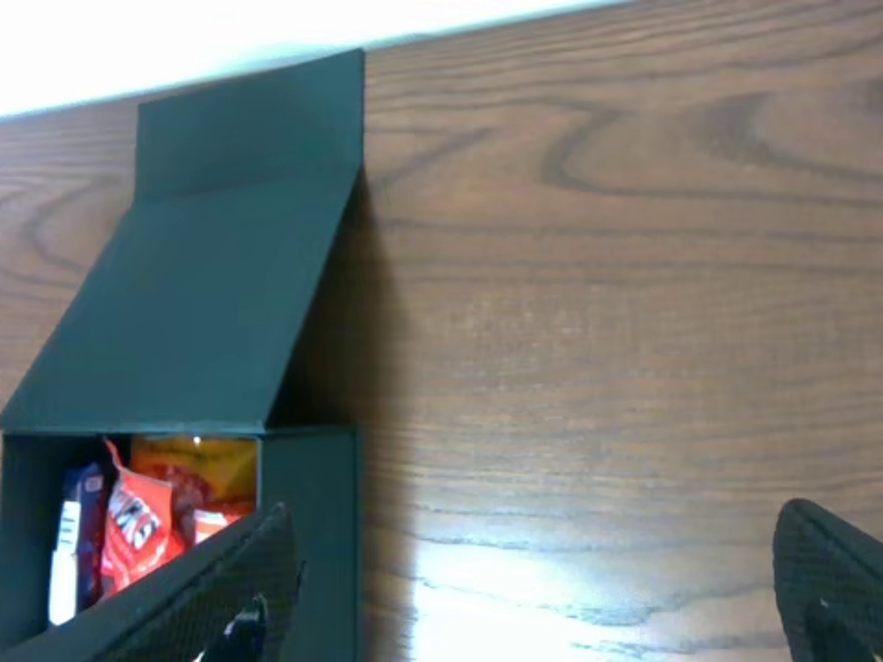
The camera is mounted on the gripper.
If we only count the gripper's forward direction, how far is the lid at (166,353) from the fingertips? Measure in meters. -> 0.229
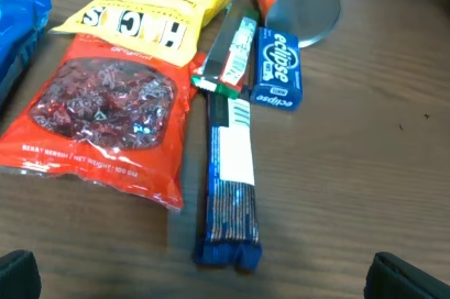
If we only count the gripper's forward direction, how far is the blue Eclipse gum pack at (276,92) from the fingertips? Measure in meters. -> 0.197
